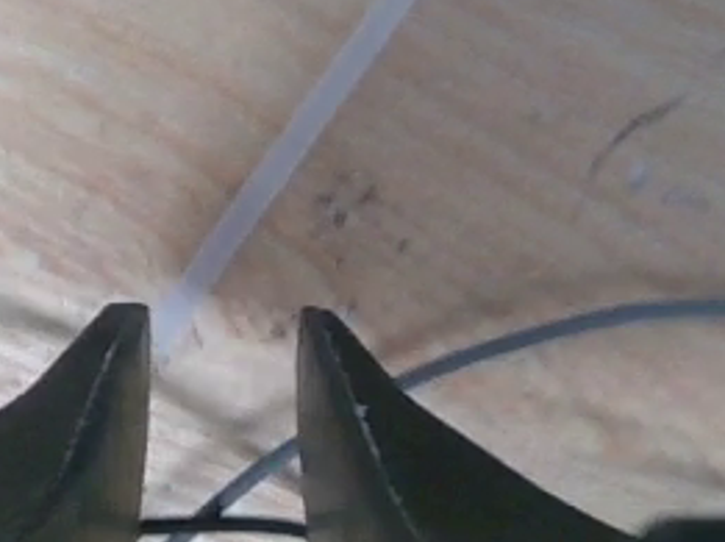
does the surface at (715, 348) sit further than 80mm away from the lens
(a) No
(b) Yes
b
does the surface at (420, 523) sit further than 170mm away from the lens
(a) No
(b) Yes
a
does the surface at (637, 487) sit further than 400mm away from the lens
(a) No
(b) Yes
a
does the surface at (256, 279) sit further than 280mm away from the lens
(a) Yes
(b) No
b
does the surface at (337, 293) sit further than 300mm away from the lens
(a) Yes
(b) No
b
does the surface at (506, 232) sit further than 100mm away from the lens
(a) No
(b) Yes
b
